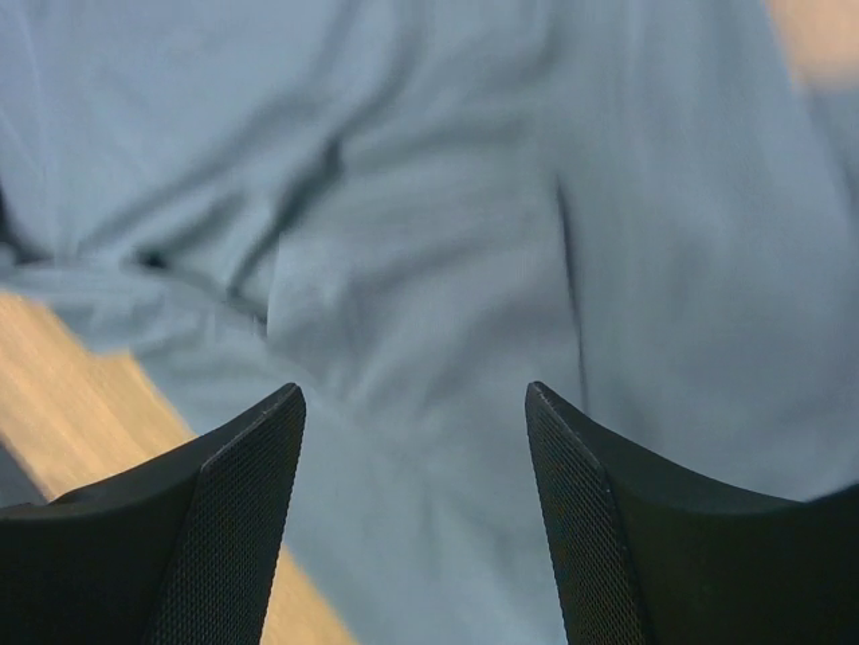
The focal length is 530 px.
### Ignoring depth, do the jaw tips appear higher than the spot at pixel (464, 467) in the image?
yes

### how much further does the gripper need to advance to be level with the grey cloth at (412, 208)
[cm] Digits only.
9.9

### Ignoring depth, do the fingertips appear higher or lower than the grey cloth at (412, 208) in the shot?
lower

